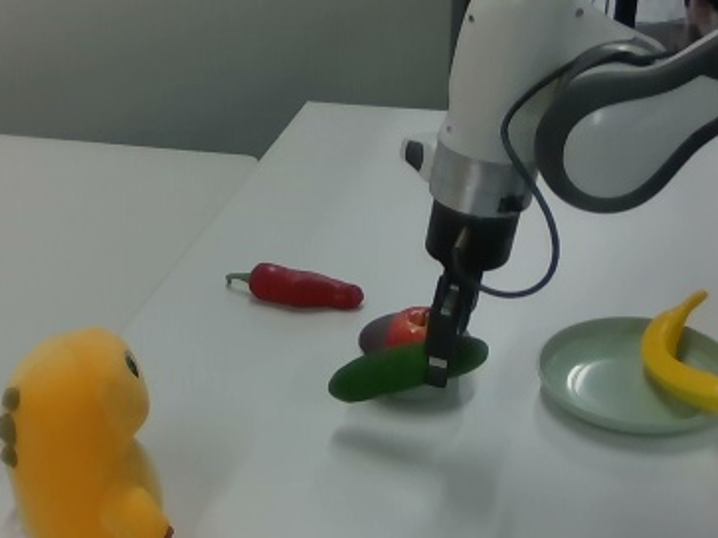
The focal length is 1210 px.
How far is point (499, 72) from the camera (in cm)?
92.3
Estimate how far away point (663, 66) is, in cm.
83.7
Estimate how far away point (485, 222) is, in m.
1.010
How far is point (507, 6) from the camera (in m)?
0.902
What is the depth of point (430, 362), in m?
1.103
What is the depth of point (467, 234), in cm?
101.2
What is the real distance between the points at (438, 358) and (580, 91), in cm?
30.2
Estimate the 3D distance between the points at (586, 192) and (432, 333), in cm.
21.3
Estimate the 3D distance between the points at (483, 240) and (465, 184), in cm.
5.5
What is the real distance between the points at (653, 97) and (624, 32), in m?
0.117
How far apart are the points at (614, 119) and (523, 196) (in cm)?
15.9
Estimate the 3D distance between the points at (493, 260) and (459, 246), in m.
0.033
